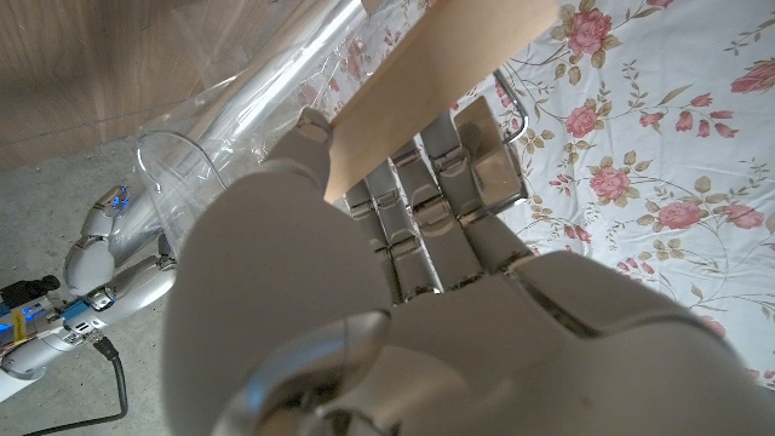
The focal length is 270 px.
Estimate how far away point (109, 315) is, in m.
0.336
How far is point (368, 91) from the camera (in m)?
0.107
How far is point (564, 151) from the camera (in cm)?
53.0
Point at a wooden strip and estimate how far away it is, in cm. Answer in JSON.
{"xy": [426, 90], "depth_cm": 10.6}
